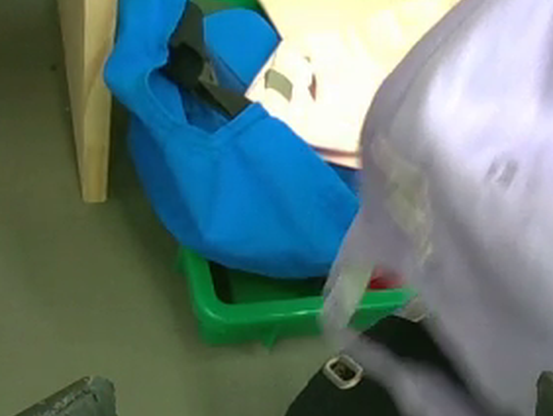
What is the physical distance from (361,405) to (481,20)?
137 millimetres

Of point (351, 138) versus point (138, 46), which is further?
point (351, 138)

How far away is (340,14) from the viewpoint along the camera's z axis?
619 millimetres

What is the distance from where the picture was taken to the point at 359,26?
1.961 feet

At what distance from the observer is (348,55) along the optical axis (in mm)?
590

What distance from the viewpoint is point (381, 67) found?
59.4cm

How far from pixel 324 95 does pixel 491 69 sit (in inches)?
14.89

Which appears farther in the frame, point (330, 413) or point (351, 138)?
point (351, 138)

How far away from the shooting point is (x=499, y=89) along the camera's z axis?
0.578ft

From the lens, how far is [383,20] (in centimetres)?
59.6

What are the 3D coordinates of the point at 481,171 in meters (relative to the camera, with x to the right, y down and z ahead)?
(0.046, -0.008, 0.170)

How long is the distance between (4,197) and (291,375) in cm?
21.2

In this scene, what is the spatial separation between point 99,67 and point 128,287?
0.449 feet

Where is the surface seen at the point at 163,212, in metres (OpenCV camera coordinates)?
(-0.057, 0.003, 0.394)

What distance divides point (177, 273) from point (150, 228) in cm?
3.7

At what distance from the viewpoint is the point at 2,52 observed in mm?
563

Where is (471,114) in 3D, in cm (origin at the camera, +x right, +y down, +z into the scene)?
(4.4, -2.1, 17.5)

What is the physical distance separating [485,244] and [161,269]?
0.344 meters

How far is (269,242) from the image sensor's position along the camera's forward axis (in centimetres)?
37.9

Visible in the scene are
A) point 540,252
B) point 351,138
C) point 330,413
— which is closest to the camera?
point 540,252

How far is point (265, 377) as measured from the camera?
464 millimetres

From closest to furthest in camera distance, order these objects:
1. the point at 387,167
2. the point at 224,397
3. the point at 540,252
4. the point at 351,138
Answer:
the point at 540,252, the point at 387,167, the point at 224,397, the point at 351,138

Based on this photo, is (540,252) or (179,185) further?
(179,185)
